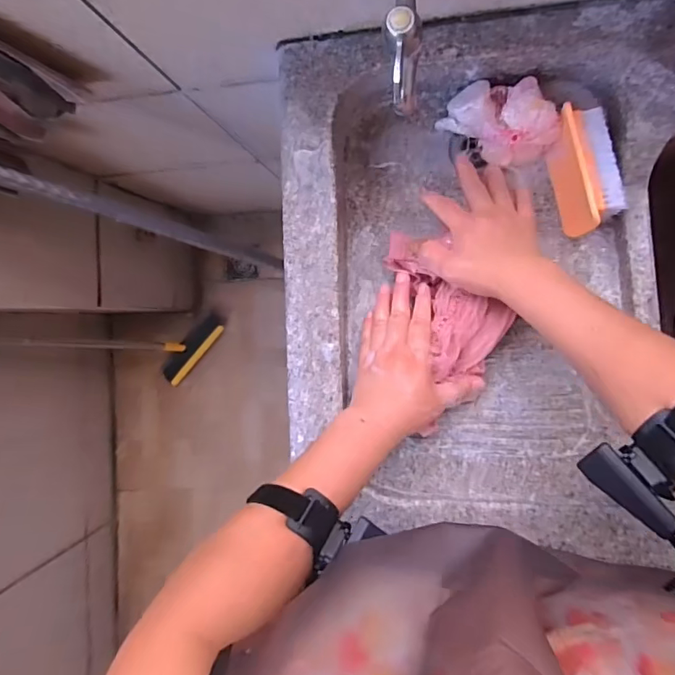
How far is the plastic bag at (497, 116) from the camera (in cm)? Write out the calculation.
Edges: (435, 124), (560, 124)
Physical span parallel to the image plane ≈ 14.3 cm
Span in the image = 560 − 435 = 125 px
Focal length ≈ 480 px
Distance from the camera = focal length × physical span / span in the image = 480 × 14.3 / 125 = 54.9 cm
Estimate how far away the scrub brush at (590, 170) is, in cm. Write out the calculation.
Edges: (566, 102), (598, 227)
Physical span parallel to the image plane ≈ 14.0 cm
Span in the image = √((598 − 566)² + (227 − 102)²) = 129 px
Distance from the camera = focal length × physical span / span in the image = 480 × 14.0 / 129 = 52.1 cm
